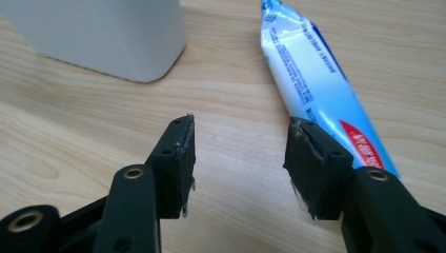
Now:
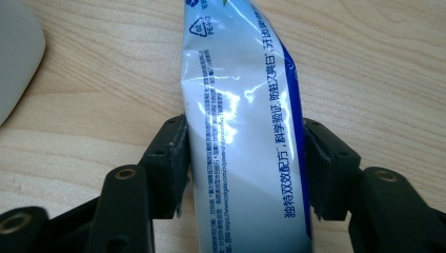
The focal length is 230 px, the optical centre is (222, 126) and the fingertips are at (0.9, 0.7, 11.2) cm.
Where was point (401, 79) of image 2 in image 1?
[379, 50]
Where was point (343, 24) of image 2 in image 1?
[339, 31]
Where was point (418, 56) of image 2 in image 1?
[385, 40]
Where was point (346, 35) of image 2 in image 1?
[342, 34]
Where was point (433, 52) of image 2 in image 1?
[394, 38]
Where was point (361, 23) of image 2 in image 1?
[348, 29]
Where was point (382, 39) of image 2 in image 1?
[362, 35]
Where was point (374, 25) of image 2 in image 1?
[356, 30]
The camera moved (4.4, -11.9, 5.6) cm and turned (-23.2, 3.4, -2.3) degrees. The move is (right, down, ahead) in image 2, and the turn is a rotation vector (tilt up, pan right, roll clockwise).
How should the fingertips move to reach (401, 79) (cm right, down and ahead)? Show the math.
Same point in image 1: (379, 50)
Lens distortion: small
With the camera's turn undone = (379, 50) rotated by (23.2, -3.4, 2.3) degrees = (401, -62)
Disparity in y = -62 - 79 = -141 px
Pixels from centre = -62 - 126 = -188 px
Depth = (focal length * move down - pixels from centre * move ahead) / disparity = (230 * (-11.9) - (-188) * 5.6) / (-141) = (-2737 - (-1052.8)) / (-141) = -1684.2 / (-141) = 11.9 cm
Right of the camera ~ 9.4 cm
Down from the camera ~ -2.5 cm
From the fingertips = (right, down, depth) - fingertips = (9.4, -2.5, 11.9) - (0.9, 0.7, 11.2) = (8.5, -3.2, 0.7) cm
Between the fingers? no
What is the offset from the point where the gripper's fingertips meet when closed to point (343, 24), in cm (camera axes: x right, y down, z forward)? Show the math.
Same point in image 1: (339, 31)
Lens distortion: small
With the camera's turn undone = (339, 31) rotated by (23.2, -3.4, 2.3) degrees = (362, -96)
Disparity in y = -96 - 24 = -120 px
Pixels from centre = -96 - 126 = -222 px
Depth = (focal length * move down - pixels from centre * move ahead) / disparity = (230 * (-11.9) - (-222) * 5.6) / (-120) = (-2737 - (-1243.2)) / (-120) = -1493.8 / (-120) = 12.4 cm
Right of the camera = (x - centre x) * depth / focal length = (343 - 222) * 12.4 / 230 = 6.5 cm
Down from the camera = (y - centre y) * depth / focal length = (24 - 126) * 12.4 / 230 = -5.5 cm
From the fingertips = (right, down, depth) - fingertips = (6.5, -5.5, 12.4) - (0.9, 0.7, 11.2) = (5.6, -6.2, 1.2) cm
Between the fingers? no
